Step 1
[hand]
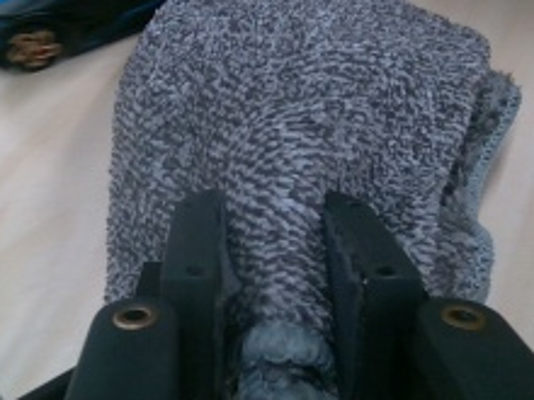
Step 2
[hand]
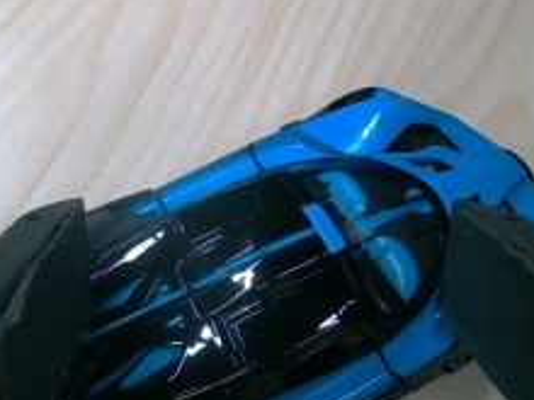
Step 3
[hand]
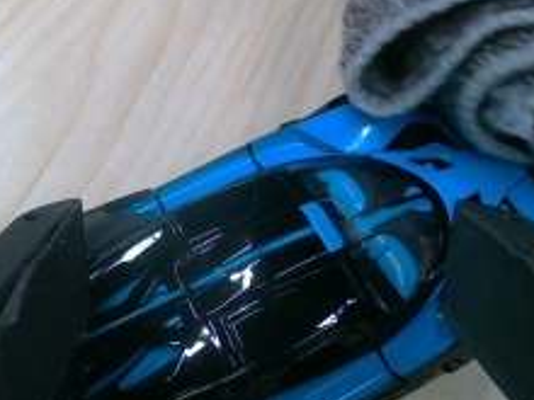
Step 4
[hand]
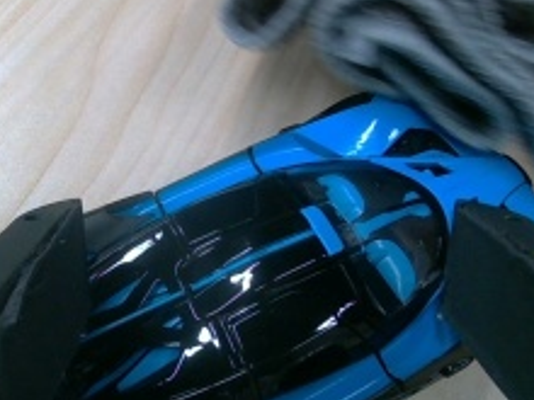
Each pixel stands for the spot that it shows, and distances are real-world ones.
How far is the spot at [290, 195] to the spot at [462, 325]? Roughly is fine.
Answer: About 0.04 m.
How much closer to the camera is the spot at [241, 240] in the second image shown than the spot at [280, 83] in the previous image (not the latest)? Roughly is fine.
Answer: 0.06 m.
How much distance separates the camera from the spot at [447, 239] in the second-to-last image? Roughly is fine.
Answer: About 0.11 m.
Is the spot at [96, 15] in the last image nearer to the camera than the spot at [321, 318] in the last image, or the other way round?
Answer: The spot at [321, 318] in the last image.
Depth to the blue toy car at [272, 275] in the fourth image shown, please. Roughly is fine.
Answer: About 0.09 m.
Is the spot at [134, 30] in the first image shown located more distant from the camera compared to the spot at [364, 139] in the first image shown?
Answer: Yes.
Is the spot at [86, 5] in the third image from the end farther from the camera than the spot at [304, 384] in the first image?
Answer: Yes.
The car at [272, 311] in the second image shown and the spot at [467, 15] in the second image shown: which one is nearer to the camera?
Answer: The car at [272, 311] in the second image shown.
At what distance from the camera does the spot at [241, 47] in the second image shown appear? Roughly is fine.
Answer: About 0.18 m.
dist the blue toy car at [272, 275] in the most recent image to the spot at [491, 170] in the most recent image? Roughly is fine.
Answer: About 0.05 m.
